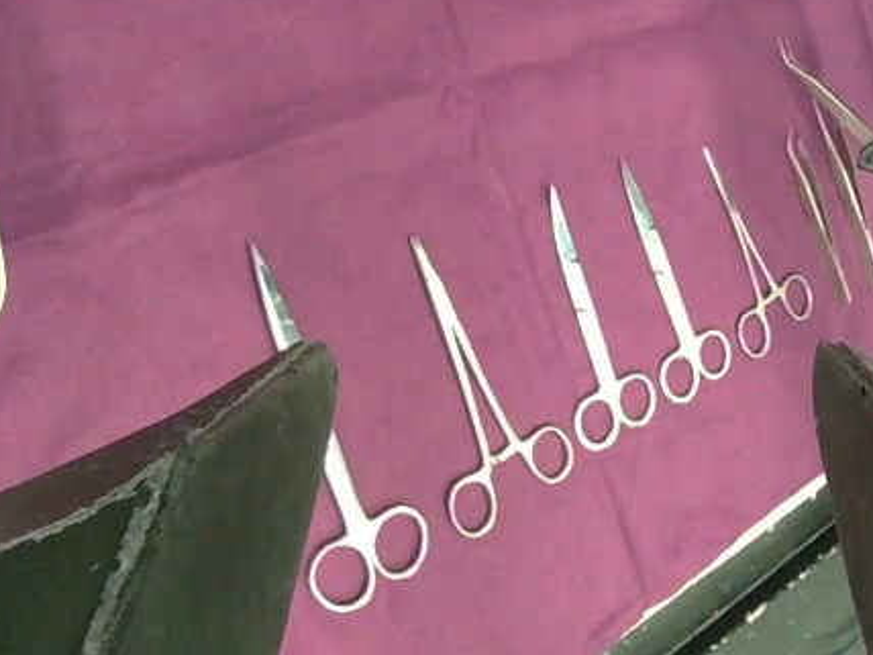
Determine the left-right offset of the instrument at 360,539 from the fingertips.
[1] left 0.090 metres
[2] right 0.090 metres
[1] left 0.090 metres
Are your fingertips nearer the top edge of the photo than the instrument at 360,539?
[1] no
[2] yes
[2] yes
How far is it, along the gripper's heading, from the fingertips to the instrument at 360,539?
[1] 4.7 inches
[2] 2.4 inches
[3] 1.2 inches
[2] 2.4 inches
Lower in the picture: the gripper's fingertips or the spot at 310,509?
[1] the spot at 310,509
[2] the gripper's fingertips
[1] the spot at 310,509
